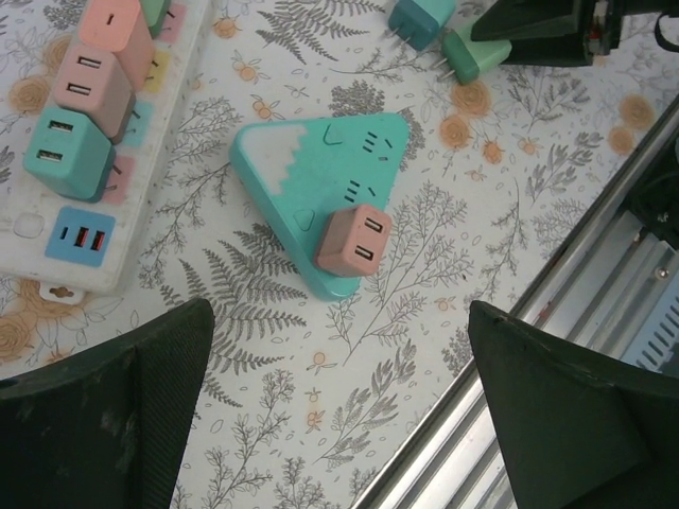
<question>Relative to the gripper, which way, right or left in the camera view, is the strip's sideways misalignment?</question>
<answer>left</answer>
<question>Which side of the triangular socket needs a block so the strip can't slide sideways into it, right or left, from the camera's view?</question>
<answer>left</answer>
